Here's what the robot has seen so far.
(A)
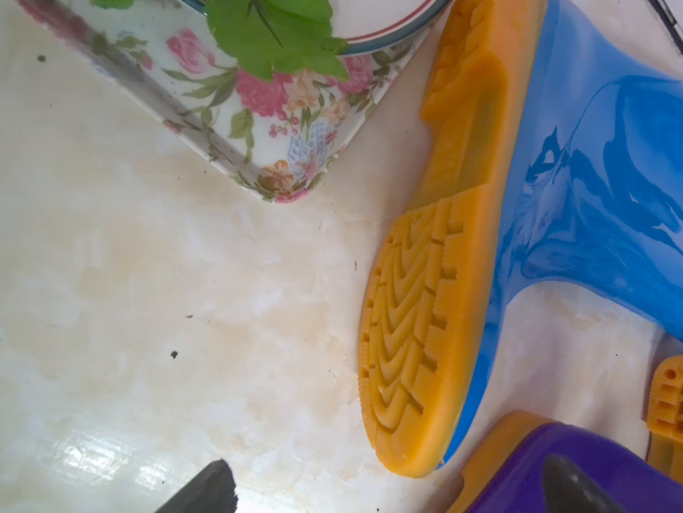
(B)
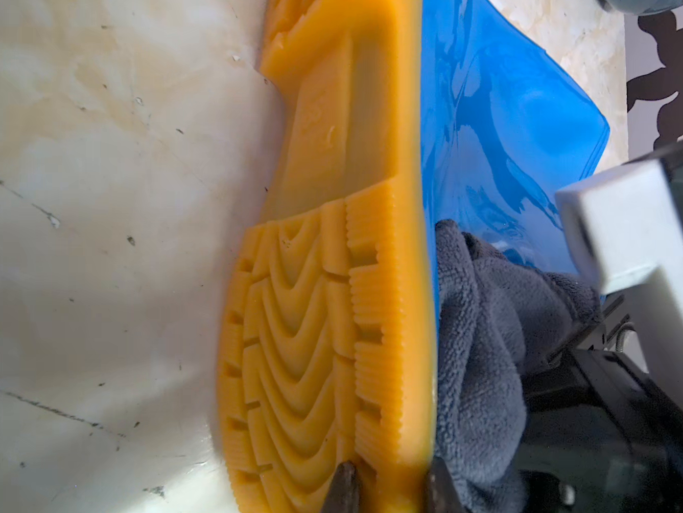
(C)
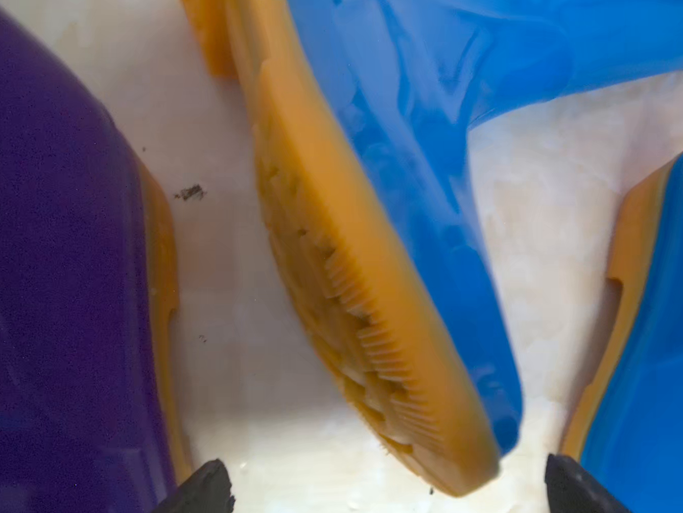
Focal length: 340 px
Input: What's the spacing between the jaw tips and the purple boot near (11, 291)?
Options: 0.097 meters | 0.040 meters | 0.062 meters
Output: 0.097 meters
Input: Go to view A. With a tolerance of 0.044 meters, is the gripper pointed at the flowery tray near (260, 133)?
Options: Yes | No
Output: No
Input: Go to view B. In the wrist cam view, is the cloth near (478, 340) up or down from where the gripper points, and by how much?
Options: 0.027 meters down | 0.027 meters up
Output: 0.027 meters up
